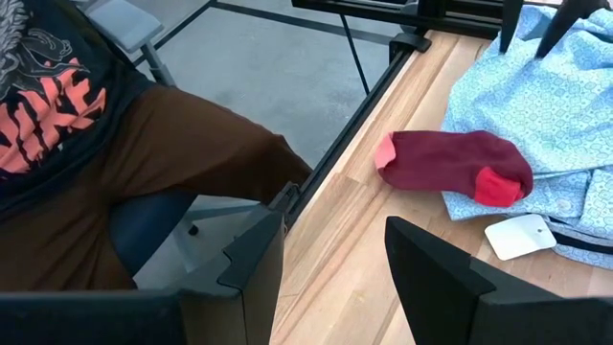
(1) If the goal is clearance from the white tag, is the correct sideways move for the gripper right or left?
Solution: Left.
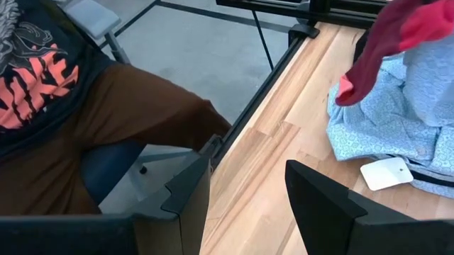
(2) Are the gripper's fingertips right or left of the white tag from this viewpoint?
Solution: Left.
